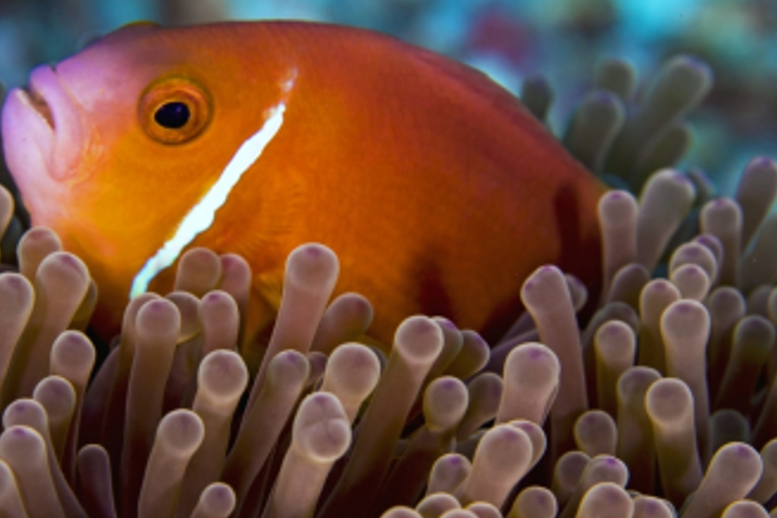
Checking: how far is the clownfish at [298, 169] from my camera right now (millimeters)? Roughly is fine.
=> 196mm
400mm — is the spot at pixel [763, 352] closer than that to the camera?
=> Yes
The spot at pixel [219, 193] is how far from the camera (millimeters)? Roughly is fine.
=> 194mm
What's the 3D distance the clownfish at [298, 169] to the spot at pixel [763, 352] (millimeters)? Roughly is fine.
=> 65mm
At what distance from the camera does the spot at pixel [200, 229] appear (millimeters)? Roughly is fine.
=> 194mm
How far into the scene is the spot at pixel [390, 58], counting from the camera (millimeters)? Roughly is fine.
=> 206mm
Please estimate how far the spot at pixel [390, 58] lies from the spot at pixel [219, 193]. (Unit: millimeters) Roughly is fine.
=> 30mm
